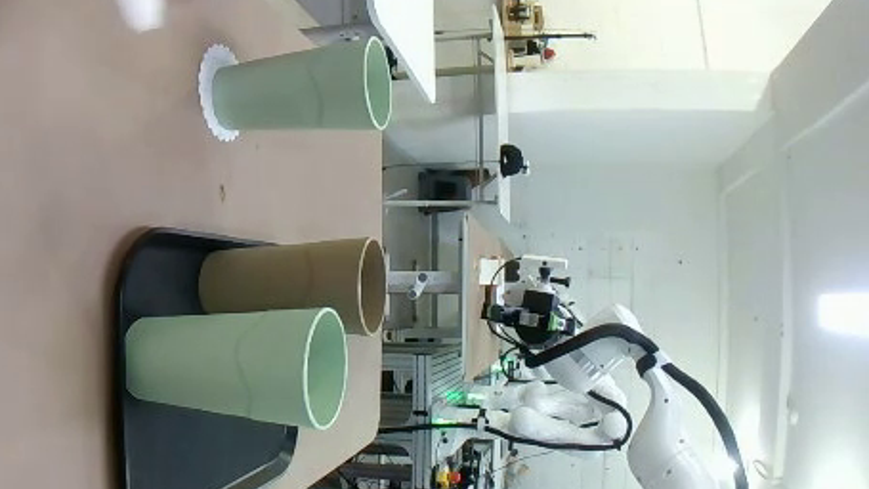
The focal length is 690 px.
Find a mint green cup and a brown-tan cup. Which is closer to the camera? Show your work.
Mint green cup: pixel (272, 367), depth ≈ 43.8 cm
Brown-tan cup: pixel (323, 274), depth ≈ 56.5 cm
Depths: 43.8 < 56.5
Closer: mint green cup
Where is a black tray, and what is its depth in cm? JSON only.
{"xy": [188, 463], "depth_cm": 60.6}
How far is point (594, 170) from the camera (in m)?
4.632
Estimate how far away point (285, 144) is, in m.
0.754
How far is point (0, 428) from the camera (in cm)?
38.9
